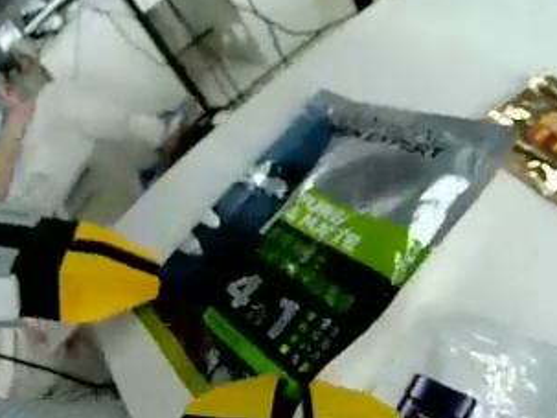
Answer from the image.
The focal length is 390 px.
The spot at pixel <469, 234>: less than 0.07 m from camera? Nope.
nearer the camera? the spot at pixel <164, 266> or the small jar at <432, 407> small jar at <432, 407>
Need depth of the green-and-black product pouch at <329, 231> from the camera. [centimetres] 15.2
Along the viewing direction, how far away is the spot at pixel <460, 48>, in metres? 0.200
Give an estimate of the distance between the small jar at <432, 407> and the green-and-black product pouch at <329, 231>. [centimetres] 7.8
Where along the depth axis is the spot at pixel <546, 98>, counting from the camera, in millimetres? 147
